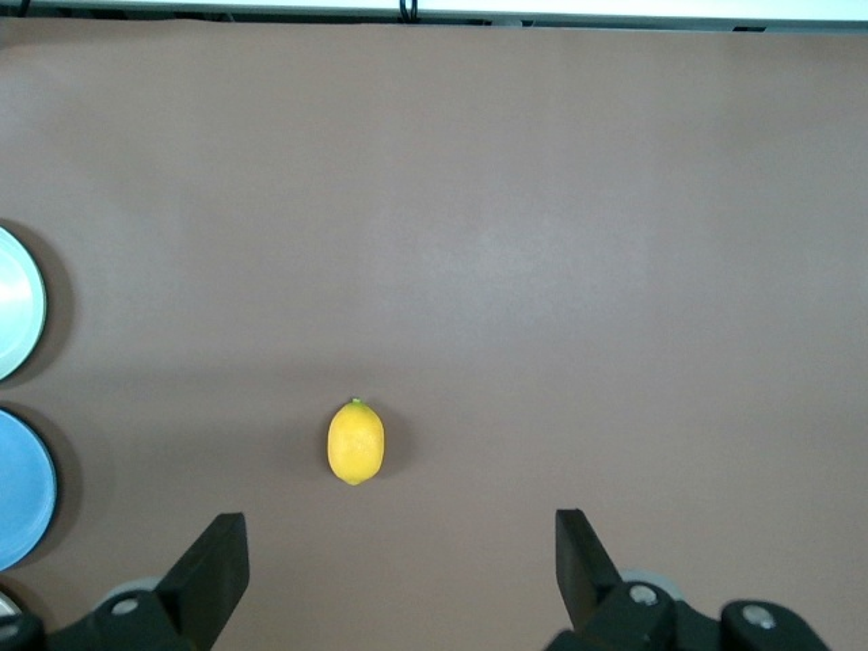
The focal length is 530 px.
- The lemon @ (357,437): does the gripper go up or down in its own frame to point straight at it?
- In gripper coordinates, pointing straight at the lemon @ (357,437) requires the gripper to move down.
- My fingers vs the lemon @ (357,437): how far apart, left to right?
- 6.9 centimeters left to line up with the lemon @ (357,437).
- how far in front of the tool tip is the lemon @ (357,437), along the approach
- Approximately 37.4 centimeters.
